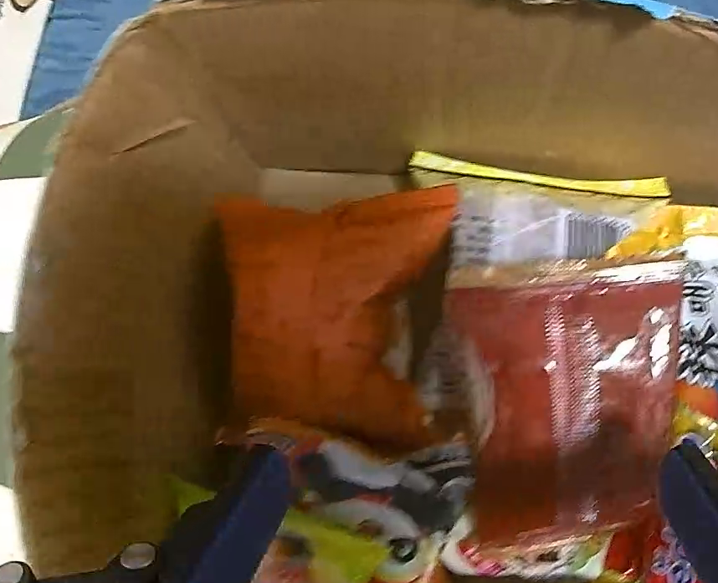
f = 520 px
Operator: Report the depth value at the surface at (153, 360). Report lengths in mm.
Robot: 147 millimeters
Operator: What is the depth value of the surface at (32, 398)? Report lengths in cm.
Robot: 10.2 centimeters
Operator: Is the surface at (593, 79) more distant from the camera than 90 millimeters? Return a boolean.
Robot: true
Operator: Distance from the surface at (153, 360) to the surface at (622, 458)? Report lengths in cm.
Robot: 13.7 centimeters
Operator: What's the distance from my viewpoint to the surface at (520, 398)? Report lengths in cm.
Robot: 12.6 centimeters
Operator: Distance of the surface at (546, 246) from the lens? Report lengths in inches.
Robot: 5.5 inches
